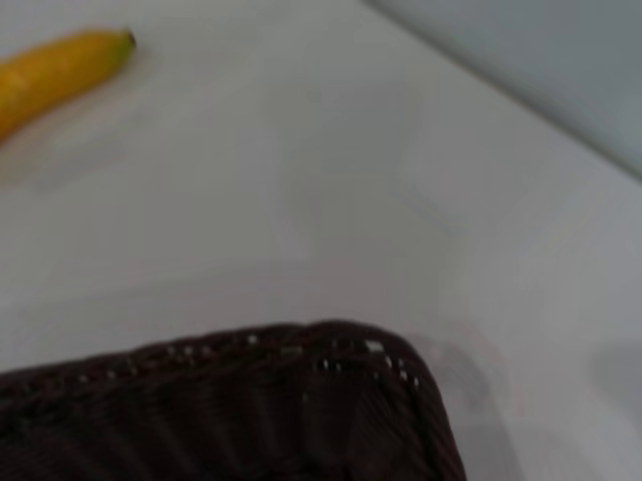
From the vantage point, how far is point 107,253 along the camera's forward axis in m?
0.368

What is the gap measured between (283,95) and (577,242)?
0.696ft

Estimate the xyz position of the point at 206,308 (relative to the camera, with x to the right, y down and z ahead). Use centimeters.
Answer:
(-7.0, 3.8, 35.0)

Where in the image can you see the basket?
[250,411]

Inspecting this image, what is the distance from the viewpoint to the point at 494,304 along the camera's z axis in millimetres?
345

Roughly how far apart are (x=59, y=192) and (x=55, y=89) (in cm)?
6.9

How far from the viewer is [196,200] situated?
0.383 metres

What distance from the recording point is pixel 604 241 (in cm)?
35.3

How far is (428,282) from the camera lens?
353 millimetres

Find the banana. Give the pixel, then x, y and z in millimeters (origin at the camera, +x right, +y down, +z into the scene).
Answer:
[55, 71], at (-175, -110, 394)

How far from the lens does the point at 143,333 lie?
34.6 centimetres

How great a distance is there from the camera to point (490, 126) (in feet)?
1.288

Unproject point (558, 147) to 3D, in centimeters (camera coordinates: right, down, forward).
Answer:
(14.3, -5.8, 37.9)

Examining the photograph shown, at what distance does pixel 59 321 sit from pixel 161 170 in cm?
11.1

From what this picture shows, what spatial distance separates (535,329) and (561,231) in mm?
62

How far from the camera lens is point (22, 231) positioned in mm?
377
